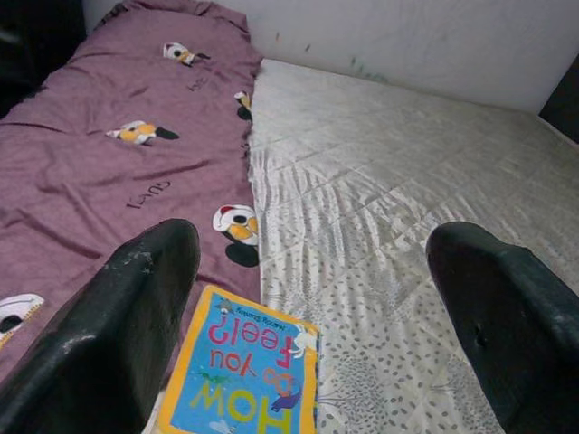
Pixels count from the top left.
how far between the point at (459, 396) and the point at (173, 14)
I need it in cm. around 128.7 cm
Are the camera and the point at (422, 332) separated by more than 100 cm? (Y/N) N
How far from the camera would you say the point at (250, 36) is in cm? around 130.1 cm
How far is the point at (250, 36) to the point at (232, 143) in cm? around 70.3 cm
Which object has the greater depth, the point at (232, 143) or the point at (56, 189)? the point at (232, 143)
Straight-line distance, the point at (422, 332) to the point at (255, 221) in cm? around 31.4 cm
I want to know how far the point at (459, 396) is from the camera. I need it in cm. around 46.8 cm
